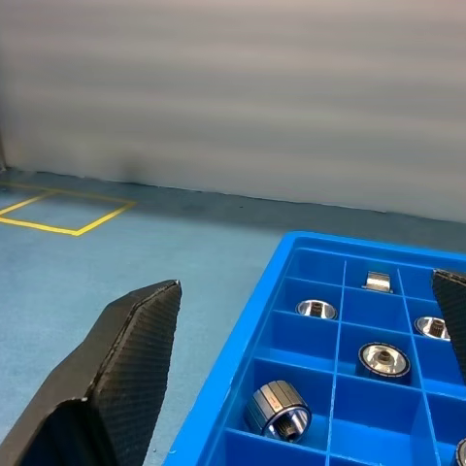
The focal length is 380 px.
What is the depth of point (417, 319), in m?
0.30
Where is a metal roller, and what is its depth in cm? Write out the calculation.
Pixel: (277, 413)
Opposite edges: (249, 402), (311, 417)
Span in pixels = √((311 - 249)² + (417 - 402)²) = 64 px
Real span ≈ 3.5 cm
Distance = focal length · real span / span in pixels = 380 · 3.5 / 64 = 20.8 cm
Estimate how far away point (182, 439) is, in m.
0.15
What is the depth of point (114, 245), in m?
0.46
